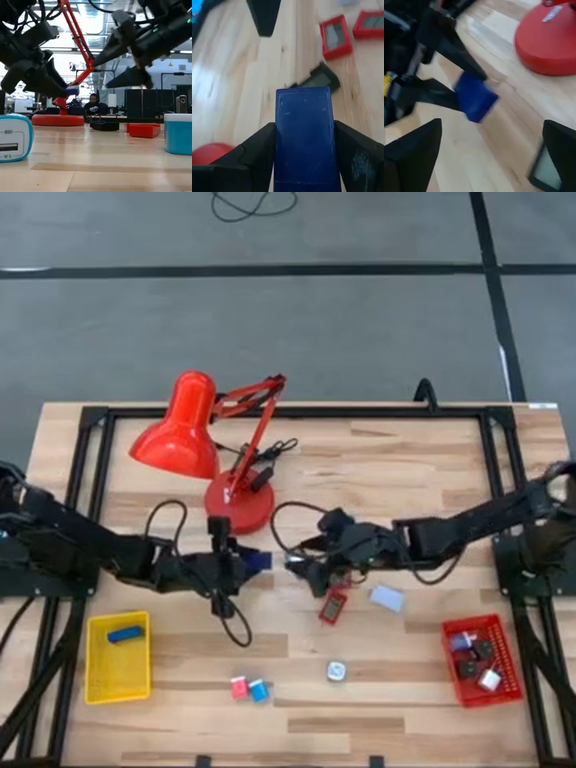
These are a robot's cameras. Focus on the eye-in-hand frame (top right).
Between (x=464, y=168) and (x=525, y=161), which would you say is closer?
(x=525, y=161)

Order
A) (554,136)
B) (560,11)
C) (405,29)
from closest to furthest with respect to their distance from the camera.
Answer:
(554,136) → (405,29) → (560,11)

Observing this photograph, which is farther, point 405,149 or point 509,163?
point 509,163

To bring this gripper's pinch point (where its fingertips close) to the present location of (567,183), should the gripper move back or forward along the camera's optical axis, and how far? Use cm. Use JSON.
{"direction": "back", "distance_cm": 2.5}

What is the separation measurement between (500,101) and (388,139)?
244mm

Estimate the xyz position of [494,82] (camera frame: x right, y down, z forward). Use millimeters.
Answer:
(23, -22, 282)

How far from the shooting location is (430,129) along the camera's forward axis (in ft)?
0.286

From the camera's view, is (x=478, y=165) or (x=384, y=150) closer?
(x=384, y=150)

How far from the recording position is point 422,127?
0.091m

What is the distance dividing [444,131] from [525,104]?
13.6 centimetres

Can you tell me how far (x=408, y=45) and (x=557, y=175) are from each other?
0.193 meters

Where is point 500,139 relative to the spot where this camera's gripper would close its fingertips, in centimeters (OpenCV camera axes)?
(1.7, 3.7, 11.6)

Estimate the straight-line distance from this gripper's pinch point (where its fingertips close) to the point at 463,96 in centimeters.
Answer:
7.5

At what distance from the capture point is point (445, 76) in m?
0.358

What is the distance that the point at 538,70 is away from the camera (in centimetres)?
24.0

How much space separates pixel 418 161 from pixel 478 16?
16.07 inches

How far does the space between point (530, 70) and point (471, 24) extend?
0.742 feet

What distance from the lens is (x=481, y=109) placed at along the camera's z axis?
6.14 inches

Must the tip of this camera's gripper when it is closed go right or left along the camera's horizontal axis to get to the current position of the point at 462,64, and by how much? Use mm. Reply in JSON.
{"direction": "left", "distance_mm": 26}

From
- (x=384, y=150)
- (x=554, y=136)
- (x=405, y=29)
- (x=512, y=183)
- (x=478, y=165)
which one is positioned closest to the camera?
(x=384, y=150)

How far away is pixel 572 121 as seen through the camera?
0.193 meters

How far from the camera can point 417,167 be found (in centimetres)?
7.3

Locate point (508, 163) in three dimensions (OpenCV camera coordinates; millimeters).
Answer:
(33, 79, 204)

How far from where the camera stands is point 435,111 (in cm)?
31.6

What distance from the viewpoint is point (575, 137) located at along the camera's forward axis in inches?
3.13

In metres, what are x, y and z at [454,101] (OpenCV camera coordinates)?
(-0.028, 0.006, 0.184)

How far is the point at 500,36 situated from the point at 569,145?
29.0 cm
